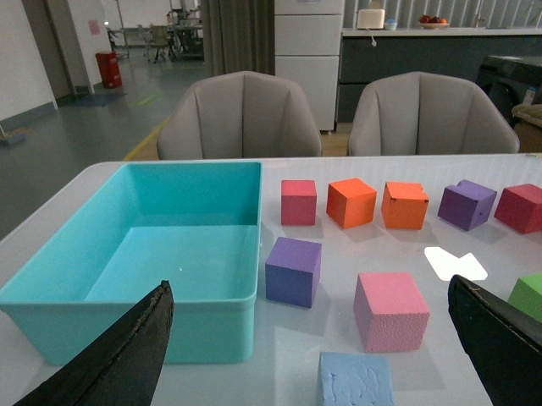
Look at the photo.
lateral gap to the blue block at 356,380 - Right: 62 mm.
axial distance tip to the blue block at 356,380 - 90 mm.
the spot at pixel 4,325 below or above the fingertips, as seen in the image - Below.
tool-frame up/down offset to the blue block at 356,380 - Down: 191 mm.
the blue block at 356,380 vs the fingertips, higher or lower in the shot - Lower.
